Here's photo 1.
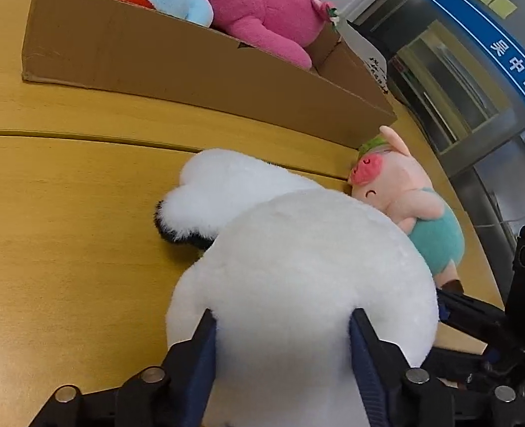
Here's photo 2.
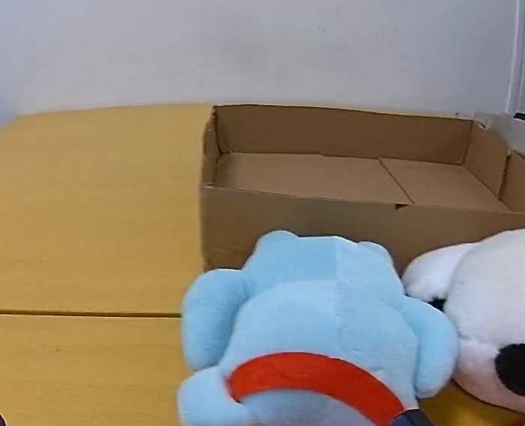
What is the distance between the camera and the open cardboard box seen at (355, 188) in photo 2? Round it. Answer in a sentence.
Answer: Its depth is about 24 in.
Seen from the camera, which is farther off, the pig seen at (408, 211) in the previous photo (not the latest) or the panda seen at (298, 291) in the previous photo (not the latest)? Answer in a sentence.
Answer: That would be the pig.
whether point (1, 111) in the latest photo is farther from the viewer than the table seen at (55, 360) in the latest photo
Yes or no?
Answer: yes
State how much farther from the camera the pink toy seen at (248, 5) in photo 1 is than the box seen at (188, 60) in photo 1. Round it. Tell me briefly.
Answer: By about 4 in.
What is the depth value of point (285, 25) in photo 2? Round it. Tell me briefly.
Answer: 39 in from the camera.
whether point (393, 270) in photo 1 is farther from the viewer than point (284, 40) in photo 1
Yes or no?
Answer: no
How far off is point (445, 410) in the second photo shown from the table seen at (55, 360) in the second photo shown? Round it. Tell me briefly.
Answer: 12 in or so.
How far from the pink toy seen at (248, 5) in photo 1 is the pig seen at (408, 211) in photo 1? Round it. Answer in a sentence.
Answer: I'd say 13 in.
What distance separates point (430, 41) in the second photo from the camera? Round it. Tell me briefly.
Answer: 41 in or so.
